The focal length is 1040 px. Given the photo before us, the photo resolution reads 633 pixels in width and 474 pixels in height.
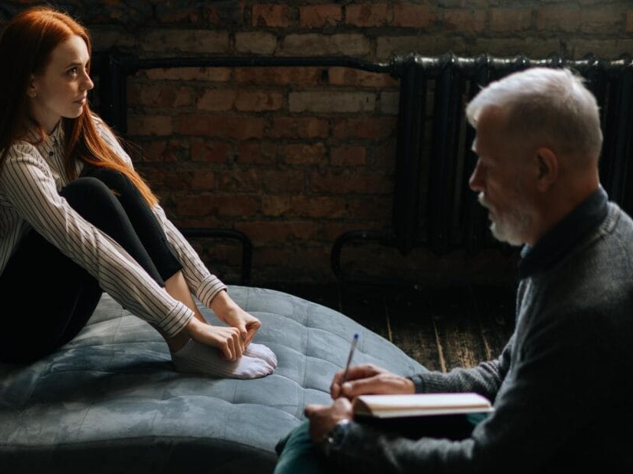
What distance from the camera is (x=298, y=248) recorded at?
11.5 feet

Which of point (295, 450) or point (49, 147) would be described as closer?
point (295, 450)

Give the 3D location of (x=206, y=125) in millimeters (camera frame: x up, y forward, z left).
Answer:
(360, 3337, 355)

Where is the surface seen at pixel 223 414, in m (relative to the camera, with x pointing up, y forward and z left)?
(-0.34, 2.00, 0.18)

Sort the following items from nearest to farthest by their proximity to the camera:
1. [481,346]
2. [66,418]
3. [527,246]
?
[527,246] → [66,418] → [481,346]

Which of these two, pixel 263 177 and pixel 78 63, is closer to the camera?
pixel 78 63

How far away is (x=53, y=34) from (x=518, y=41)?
5.32 ft

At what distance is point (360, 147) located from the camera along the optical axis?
3365 mm

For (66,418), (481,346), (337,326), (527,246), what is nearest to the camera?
(527,246)

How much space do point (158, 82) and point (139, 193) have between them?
1.09 meters

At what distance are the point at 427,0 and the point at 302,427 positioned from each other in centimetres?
195

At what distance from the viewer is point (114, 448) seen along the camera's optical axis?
6.30ft

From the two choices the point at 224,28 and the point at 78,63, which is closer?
the point at 78,63

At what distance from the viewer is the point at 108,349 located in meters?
2.28

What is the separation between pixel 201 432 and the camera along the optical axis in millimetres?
1932

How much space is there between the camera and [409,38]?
10.7ft

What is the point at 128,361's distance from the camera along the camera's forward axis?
2.24m

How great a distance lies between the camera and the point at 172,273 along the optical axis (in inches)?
91.1

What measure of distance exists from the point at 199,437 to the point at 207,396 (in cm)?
17

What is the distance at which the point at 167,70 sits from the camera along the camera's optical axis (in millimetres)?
3290

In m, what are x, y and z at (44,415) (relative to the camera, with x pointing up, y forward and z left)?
(-0.35, 2.02, 0.53)

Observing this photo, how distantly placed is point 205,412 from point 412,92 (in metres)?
1.49

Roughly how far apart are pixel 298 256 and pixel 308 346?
1131mm
